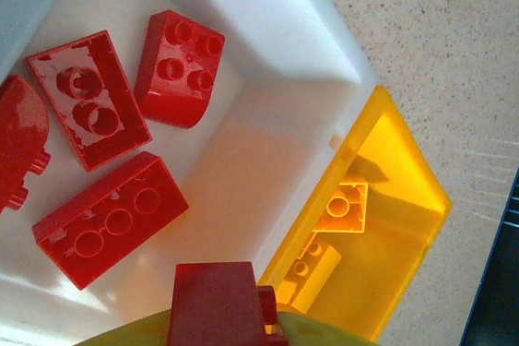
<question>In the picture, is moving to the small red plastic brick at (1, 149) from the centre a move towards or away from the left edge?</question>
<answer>towards</answer>
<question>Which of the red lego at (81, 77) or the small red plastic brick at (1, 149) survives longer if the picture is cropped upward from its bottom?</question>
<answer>the red lego</answer>
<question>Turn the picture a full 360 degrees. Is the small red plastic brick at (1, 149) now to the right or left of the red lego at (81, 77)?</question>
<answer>left</answer>
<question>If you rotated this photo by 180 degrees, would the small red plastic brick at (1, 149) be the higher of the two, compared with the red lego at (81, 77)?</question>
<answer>yes</answer>
